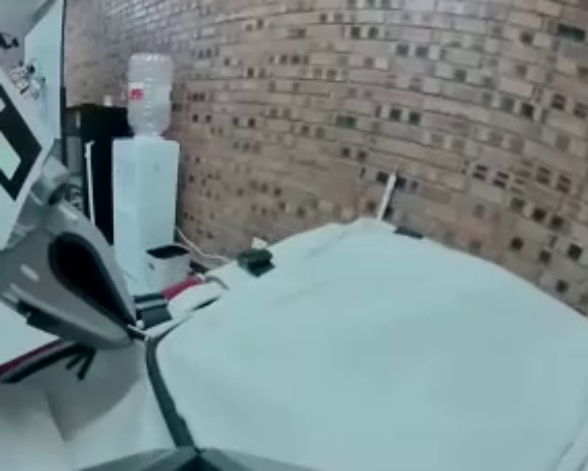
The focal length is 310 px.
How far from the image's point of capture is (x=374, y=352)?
18.7cm

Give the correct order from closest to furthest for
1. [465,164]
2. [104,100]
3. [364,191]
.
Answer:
[465,164] < [364,191] < [104,100]

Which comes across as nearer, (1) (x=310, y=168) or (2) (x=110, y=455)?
(2) (x=110, y=455)

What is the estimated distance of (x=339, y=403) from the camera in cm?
15.8

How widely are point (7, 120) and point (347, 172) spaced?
127.8 centimetres

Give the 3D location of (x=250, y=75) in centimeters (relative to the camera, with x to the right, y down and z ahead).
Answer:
(-17.8, -78.1, 147.8)

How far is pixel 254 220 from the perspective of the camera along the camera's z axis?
161.6 cm

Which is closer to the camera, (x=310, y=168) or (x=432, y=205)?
(x=432, y=205)

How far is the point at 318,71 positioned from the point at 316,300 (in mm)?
1300

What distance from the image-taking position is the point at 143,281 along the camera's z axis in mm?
1655

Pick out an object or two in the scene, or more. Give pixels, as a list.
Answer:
- water dispenser [147,189]

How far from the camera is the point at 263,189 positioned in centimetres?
155.6

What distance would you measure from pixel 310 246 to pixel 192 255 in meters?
1.653

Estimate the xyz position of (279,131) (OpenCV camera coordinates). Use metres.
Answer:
(-0.055, -0.479, 1.454)

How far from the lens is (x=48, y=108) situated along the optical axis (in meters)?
1.569

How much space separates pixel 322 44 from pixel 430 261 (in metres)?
1.280

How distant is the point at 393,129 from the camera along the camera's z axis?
3.938 feet

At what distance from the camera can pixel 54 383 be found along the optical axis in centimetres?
15.6
